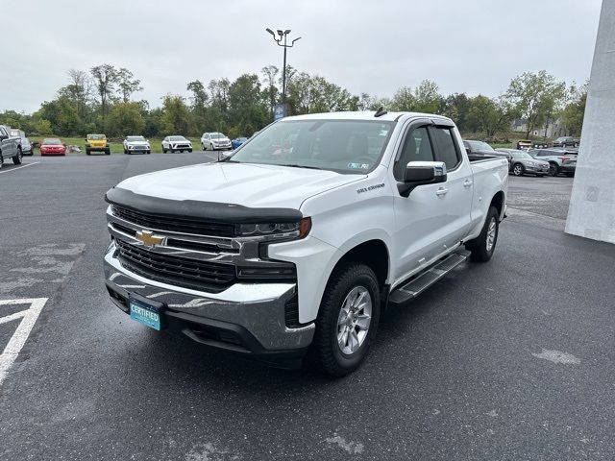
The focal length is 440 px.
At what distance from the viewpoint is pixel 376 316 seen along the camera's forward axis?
3369 millimetres

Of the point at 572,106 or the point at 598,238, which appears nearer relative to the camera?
the point at 598,238

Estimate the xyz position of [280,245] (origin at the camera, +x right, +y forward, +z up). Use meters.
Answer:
(-0.16, 2.50, -0.08)

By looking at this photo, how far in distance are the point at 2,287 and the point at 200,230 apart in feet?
11.5

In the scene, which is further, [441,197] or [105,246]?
[105,246]

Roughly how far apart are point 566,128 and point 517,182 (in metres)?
62.9

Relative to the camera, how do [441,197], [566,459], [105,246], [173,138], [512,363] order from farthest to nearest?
1. [173,138]
2. [105,246]
3. [441,197]
4. [512,363]
5. [566,459]

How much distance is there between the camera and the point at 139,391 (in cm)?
295

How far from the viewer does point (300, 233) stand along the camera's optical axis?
8.37ft

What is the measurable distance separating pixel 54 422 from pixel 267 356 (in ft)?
4.37

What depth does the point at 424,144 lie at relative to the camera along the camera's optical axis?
4219mm

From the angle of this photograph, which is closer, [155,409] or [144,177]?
[155,409]

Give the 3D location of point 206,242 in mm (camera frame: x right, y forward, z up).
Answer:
(-593, 2570, -70)

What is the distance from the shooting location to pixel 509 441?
2.54m

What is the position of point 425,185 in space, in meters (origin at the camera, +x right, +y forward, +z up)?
(1.03, 3.84, 0.39)

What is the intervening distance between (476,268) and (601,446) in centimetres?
351

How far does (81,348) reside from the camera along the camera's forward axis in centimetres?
350

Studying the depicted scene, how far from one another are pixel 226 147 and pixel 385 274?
42.5 metres

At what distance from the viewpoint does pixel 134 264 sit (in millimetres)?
3047

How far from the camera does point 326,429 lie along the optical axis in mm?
2611

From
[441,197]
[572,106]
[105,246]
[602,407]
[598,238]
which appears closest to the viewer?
[602,407]

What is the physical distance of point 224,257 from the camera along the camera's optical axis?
2.53 metres

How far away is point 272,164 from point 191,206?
1387 millimetres
